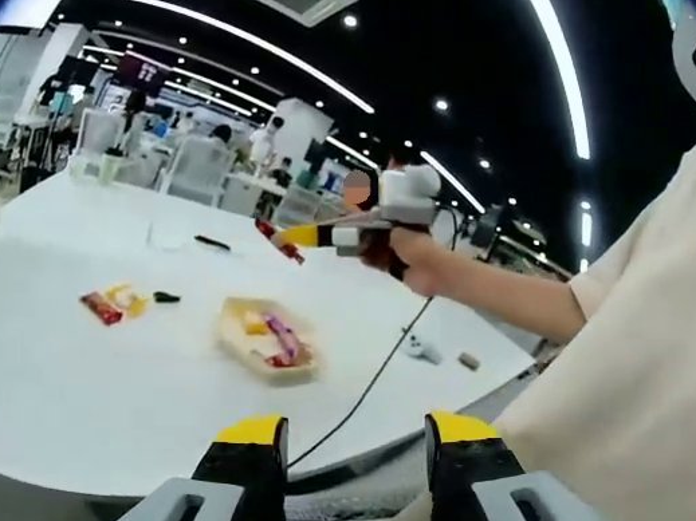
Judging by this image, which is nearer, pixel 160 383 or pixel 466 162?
pixel 160 383

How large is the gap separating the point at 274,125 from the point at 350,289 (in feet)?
12.860

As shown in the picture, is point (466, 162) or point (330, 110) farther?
point (330, 110)

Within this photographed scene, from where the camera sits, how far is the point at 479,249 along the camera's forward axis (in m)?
2.065

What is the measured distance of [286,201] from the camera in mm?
3271

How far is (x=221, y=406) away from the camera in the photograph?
300mm

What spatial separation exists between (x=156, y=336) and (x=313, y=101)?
581.6 centimetres

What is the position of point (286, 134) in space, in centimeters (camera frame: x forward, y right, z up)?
(522.0, -122.4, 253.2)

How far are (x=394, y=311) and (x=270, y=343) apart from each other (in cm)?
62.9

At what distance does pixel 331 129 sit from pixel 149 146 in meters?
3.857

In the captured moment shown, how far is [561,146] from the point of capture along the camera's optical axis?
258.0 centimetres

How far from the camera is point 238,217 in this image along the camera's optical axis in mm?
1220

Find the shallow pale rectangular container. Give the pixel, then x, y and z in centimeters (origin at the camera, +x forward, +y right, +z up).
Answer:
(270, 340), at (48.1, -13.9, -14.2)

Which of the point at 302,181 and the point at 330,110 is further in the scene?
the point at 330,110

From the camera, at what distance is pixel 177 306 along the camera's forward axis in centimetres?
43.9

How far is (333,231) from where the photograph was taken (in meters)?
0.339

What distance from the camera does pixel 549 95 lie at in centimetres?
201.1

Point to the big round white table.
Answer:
(38,371)

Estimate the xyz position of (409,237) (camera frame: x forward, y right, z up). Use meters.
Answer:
(0.334, 0.073, 0.028)
